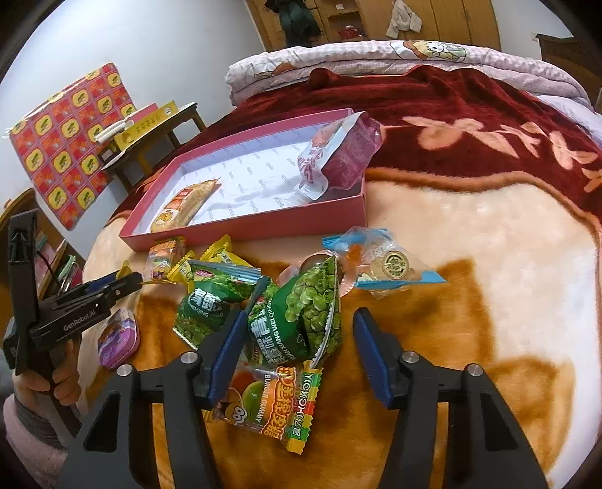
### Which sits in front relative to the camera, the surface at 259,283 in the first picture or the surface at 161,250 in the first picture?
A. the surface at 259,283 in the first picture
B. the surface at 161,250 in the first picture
A. the surface at 259,283 in the first picture

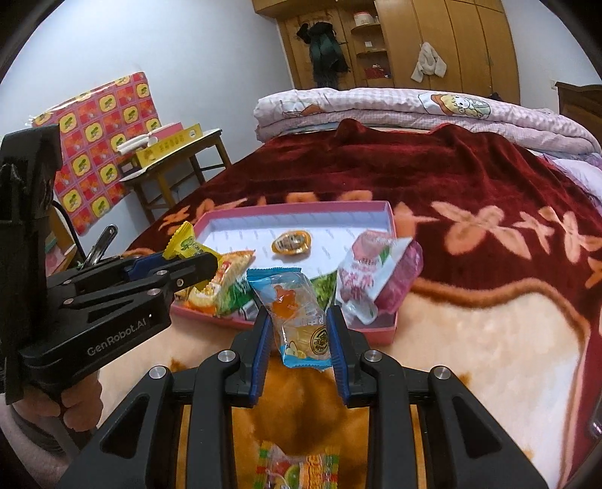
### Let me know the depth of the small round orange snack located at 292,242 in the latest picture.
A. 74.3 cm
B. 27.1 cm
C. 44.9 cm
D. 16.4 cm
B. 27.1 cm

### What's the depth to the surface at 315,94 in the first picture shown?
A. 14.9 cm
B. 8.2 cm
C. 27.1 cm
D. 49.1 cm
D. 49.1 cm

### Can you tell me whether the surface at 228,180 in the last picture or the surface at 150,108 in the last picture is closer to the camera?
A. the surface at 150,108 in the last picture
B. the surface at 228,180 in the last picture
B. the surface at 228,180 in the last picture

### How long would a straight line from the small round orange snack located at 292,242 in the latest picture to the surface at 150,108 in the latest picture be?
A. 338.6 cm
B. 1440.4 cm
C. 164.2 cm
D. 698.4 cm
C. 164.2 cm

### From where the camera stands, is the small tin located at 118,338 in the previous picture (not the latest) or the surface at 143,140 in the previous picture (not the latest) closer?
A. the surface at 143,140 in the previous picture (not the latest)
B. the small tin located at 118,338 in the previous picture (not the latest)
B. the small tin located at 118,338 in the previous picture (not the latest)

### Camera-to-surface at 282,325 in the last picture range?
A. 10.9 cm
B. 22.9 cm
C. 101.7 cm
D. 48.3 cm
A. 10.9 cm

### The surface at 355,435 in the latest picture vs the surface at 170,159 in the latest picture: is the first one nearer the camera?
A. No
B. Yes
B. Yes

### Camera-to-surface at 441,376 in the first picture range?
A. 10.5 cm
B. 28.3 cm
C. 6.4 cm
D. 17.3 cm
C. 6.4 cm

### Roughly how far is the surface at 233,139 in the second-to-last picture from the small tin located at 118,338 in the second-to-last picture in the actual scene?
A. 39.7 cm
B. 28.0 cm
B. 28.0 cm

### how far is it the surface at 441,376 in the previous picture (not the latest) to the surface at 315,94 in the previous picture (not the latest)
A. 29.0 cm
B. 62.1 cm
B. 62.1 cm

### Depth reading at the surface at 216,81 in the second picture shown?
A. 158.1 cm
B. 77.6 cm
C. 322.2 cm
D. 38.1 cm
A. 158.1 cm

